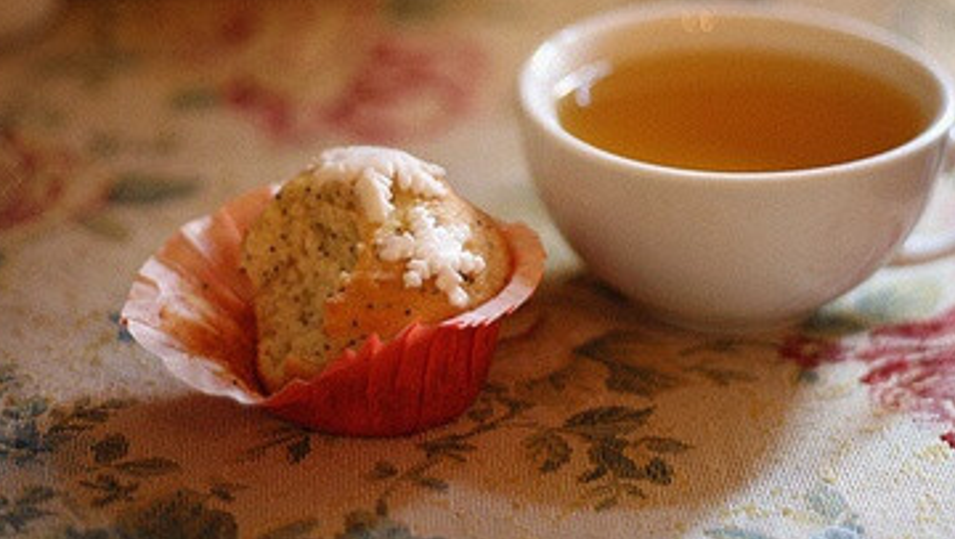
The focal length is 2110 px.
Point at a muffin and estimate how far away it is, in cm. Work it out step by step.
Pixel: (340, 296)
Edge pixels: (123, 311), (537, 280)
Apparent span = √((537 − 123)² + (311 − 280)²) = 415 px
Actual span ≈ 9.6 cm
Distance from the camera = focal length × actual span ÷ apparent span = 2110 × 9.6 ÷ 415 = 48.8 cm
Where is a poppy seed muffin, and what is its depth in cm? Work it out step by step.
Pixel: (364, 258)
Edge pixels: (255, 306), (476, 208)
Apparent span = √((476 − 255)² + (306 − 208)²) = 242 px
Actual span ≈ 5.6 cm
Distance from the camera = focal length × actual span ÷ apparent span = 2110 × 5.6 ÷ 242 = 48.8 cm
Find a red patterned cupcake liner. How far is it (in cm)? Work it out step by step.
Pixel: (356, 383)
Edge pixels: (128, 304), (489, 367)
Apparent span = √((489 − 128)² + (367 − 304)²) = 366 px
Actual span ≈ 8.4 cm
Distance from the camera = focal length × actual span ÷ apparent span = 2110 × 8.4 ÷ 366 = 48.4 cm
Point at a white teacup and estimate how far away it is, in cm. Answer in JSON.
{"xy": [752, 213], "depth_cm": 49.6}
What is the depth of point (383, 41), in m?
0.710
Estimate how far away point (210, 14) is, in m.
0.724
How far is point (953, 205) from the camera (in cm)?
59.9
